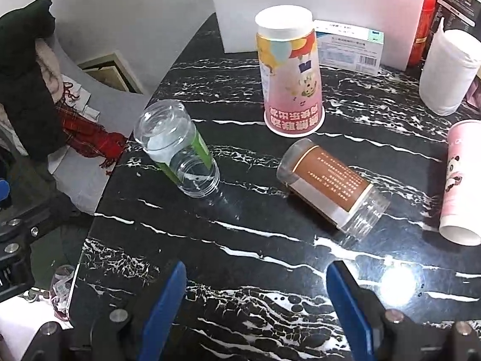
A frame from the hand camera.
### Which way, left or right, should the tall pink paper cup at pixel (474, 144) be dragged across the image to reach the brown label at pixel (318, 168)?
left

### To bring the white roll to the brown label, should the robot move it toward the left or the right side of the image?
left

### With respect to the picture, does the white roll head down or up to reach the brown label?
down

### With the tall pink paper cup as the fixed target, is the white roll moved down or up in the image?
down

